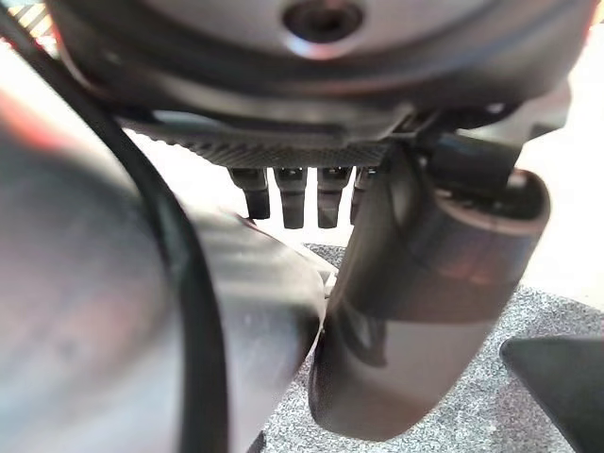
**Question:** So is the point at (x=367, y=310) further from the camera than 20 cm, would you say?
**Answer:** no

